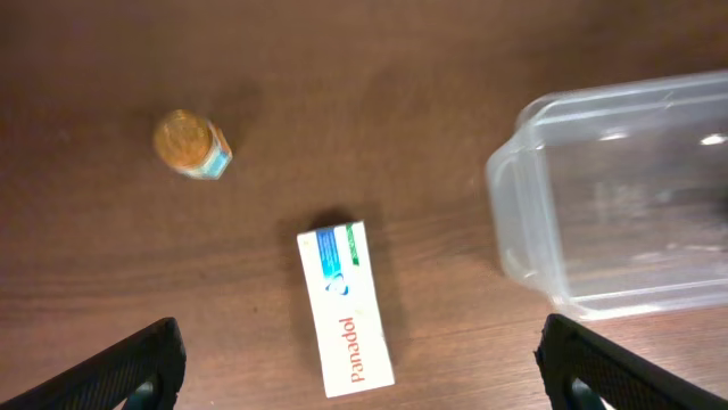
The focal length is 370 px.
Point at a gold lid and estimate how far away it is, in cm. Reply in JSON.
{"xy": [190, 145], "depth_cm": 25.7}
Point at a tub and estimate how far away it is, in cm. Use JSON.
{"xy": [626, 195], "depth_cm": 31.4}
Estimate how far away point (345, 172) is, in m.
0.309
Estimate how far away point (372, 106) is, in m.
0.315
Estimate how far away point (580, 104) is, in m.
0.219
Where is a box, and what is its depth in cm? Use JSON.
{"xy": [345, 308], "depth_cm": 26.9}
